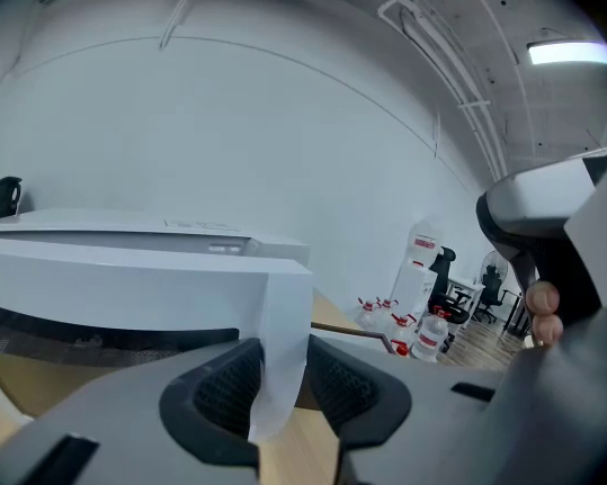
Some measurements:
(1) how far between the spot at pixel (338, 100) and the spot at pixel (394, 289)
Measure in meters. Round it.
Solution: Around 1.85 meters.
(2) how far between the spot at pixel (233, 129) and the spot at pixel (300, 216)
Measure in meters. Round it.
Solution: Around 0.68 meters.
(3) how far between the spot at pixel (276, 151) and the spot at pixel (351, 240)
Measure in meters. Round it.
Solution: Around 0.86 meters.
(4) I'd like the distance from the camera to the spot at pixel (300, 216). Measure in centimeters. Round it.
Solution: Around 114 centimeters.
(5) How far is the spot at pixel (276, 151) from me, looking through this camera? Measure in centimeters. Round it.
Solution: Around 99 centimeters.
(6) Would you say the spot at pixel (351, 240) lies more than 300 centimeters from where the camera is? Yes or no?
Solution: No.
